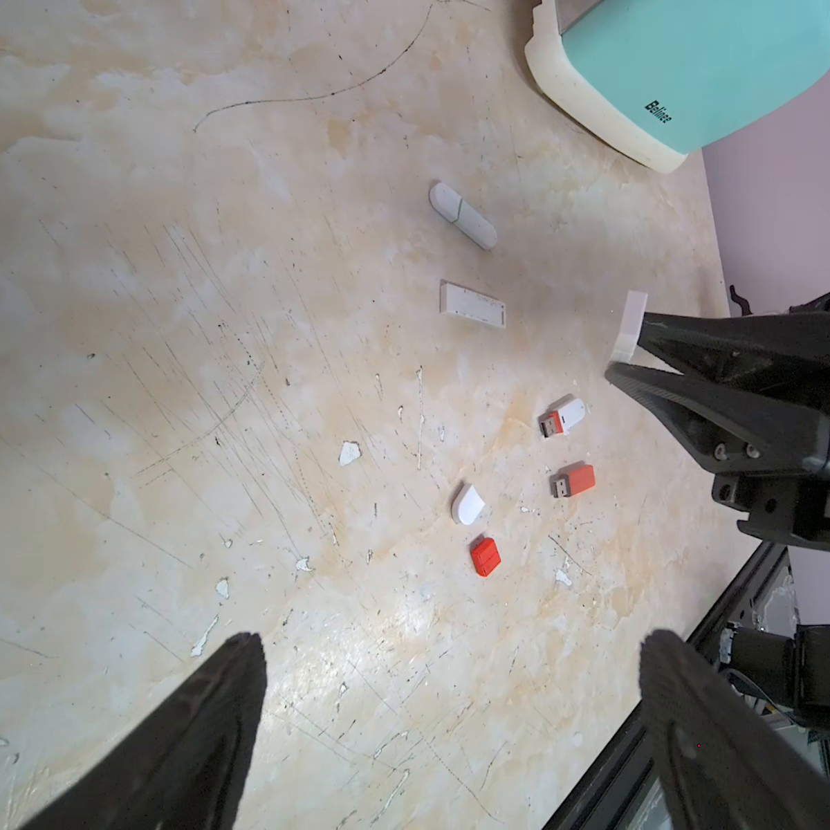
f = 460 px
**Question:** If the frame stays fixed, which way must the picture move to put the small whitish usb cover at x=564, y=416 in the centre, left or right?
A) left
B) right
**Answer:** A

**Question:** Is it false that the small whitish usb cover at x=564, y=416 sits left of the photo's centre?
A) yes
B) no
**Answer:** A

